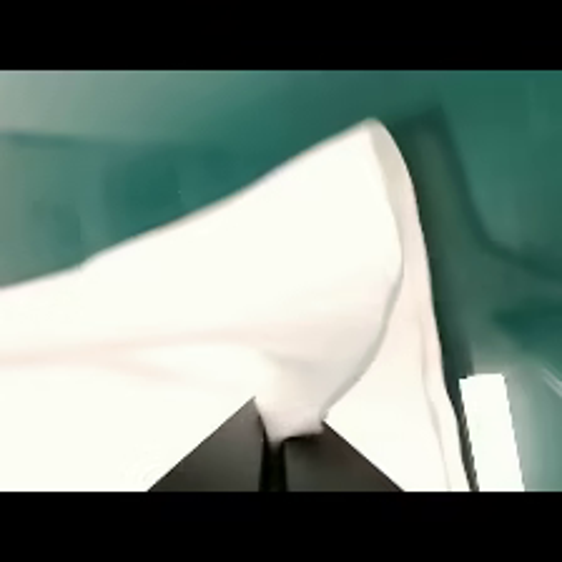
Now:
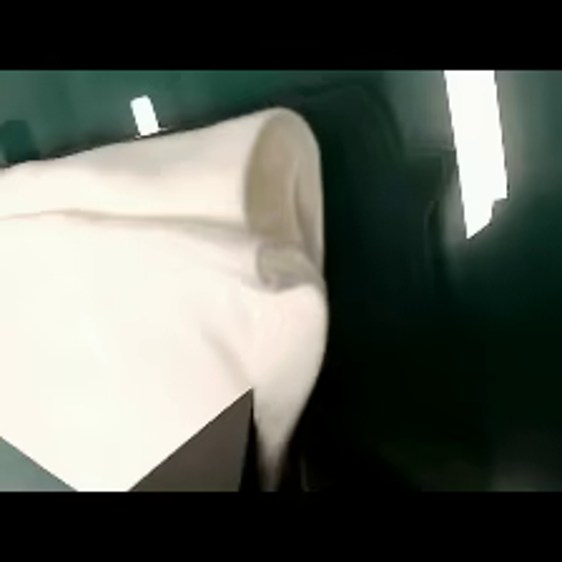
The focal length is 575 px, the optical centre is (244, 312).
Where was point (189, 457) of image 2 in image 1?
on the gripper
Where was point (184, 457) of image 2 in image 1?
on the gripper
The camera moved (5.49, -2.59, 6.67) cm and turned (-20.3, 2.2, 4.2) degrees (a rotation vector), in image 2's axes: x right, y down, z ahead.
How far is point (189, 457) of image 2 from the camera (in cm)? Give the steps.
Match in image 1: it moves with the camera, so can't triangulate
Depth ≈ 12.0 cm
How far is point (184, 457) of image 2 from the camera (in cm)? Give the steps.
Match in image 1: it moves with the camera, so can't triangulate
Depth ≈ 12.0 cm
